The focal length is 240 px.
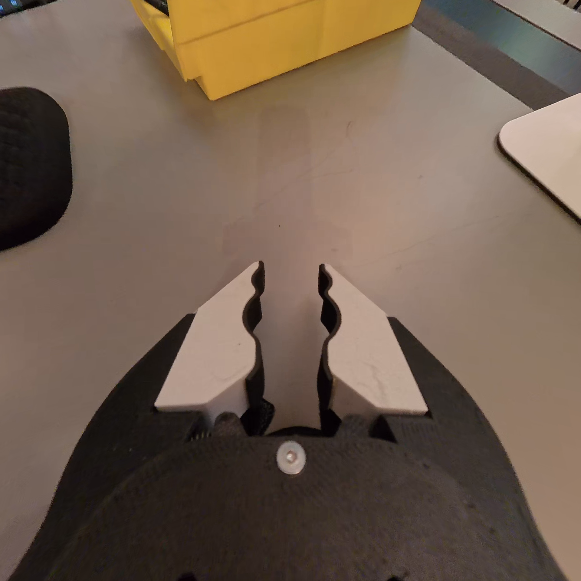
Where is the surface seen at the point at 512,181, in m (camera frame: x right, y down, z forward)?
(0.190, -0.093, 0.209)

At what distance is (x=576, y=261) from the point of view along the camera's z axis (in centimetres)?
18.1

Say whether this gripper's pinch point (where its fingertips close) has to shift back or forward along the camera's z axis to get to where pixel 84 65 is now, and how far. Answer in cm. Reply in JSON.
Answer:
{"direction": "forward", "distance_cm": 13.0}

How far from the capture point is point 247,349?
0.079 metres

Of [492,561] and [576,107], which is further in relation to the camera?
[576,107]

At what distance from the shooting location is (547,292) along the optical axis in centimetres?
17.3

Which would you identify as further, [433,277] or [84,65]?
[84,65]

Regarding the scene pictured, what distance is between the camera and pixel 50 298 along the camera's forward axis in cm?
18.1

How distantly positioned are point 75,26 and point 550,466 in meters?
0.631

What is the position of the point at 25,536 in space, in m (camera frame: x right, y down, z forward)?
(-0.143, 0.133, 0.132)

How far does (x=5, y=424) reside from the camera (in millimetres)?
151

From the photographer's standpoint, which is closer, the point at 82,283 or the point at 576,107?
the point at 82,283

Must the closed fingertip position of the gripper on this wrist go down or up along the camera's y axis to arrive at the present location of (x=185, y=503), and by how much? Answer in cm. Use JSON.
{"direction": "down", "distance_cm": 5.3}

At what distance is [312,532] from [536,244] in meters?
0.247

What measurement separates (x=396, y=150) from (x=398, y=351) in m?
0.218

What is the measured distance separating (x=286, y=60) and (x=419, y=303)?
10.94 inches

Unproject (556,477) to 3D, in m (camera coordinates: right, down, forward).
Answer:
(0.148, 0.104, 0.135)

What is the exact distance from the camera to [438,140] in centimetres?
22.8

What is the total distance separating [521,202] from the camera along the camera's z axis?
20.1 cm

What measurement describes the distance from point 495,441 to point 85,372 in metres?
0.212

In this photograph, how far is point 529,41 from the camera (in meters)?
0.278

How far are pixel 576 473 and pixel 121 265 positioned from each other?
0.319 m

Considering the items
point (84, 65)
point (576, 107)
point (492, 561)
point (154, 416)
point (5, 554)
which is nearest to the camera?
point (492, 561)

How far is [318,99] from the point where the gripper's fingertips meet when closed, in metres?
0.209

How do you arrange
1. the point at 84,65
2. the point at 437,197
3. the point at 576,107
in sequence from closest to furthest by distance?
the point at 437,197
the point at 576,107
the point at 84,65

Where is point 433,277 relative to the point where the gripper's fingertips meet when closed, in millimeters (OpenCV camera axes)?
(105, 6, 27)

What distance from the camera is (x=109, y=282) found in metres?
0.185
